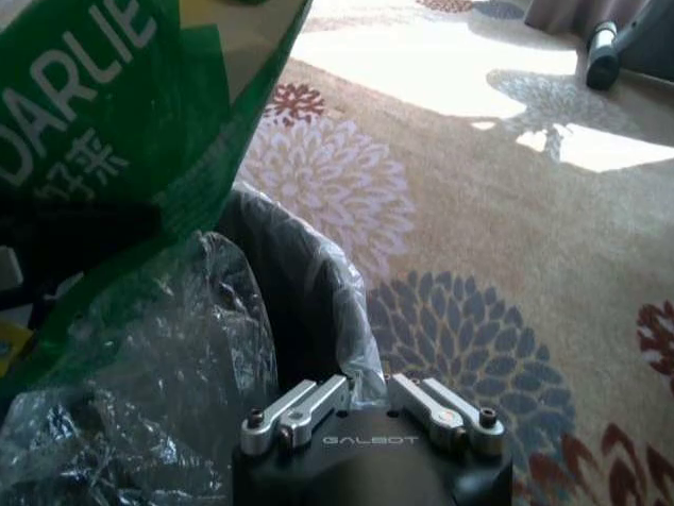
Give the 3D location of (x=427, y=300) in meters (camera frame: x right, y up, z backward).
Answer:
(0.168, -0.065, -0.637)

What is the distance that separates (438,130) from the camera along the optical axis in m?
0.98

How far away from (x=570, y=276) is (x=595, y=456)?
28.5 cm

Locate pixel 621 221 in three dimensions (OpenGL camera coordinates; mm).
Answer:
(653, 54, -781)

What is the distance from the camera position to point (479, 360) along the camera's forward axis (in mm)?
567

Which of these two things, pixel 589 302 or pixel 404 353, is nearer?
pixel 404 353

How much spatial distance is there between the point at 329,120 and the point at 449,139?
0.34 metres

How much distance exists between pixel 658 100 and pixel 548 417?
113.8cm

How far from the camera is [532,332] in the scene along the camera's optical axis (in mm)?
603

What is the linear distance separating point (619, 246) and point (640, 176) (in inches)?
10.87

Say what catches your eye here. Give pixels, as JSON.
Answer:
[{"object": "crinkled translucent bag", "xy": [157, 391]}]

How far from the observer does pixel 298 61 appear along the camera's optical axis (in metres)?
1.22

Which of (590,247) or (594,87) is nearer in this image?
(590,247)

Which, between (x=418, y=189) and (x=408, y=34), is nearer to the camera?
(x=418, y=189)

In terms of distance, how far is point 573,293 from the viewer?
0.66 meters

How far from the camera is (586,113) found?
107.9 cm

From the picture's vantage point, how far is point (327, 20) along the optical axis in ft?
4.84

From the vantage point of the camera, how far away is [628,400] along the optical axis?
0.53 meters
